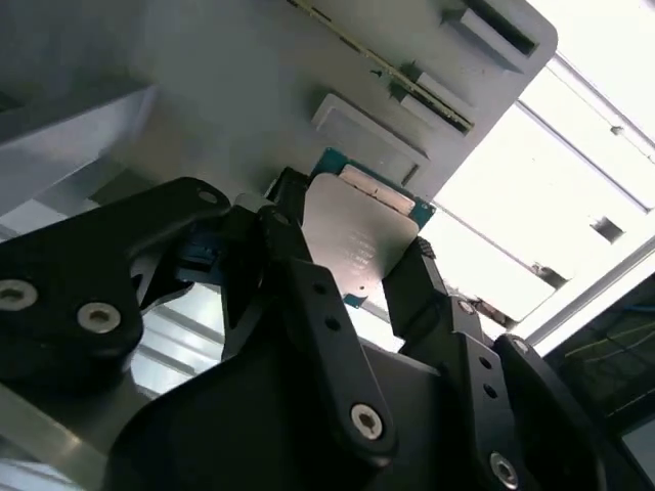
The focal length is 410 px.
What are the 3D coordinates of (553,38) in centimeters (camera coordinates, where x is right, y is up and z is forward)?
(9.3, 8.3, 16.3)

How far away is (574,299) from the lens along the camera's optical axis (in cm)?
24.6

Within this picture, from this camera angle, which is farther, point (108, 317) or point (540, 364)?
point (540, 364)

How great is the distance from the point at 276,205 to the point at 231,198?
0.095m

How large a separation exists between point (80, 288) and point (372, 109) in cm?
15.3

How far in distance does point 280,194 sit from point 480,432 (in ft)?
0.295

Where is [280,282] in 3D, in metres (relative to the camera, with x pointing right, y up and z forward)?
(-0.010, -0.009, 0.091)

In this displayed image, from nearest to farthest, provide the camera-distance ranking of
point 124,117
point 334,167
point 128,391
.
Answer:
point 128,391 → point 334,167 → point 124,117

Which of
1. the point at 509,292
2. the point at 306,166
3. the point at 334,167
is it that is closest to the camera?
the point at 334,167

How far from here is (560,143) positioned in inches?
7.88

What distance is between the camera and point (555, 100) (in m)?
0.190

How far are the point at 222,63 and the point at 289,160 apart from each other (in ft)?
0.171

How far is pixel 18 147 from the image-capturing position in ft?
0.360

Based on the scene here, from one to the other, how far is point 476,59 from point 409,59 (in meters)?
0.029

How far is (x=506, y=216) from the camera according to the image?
8.66 inches

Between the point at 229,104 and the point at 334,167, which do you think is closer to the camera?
the point at 334,167

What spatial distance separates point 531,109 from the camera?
0.631 feet

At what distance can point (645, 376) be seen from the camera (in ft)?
4.261

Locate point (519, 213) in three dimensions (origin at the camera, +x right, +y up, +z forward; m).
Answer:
(0.105, 0.016, 0.219)

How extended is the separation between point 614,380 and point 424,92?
5.149ft

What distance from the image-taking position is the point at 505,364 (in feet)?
0.359

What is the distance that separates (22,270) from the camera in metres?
0.064

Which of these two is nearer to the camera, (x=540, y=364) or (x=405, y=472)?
(x=405, y=472)
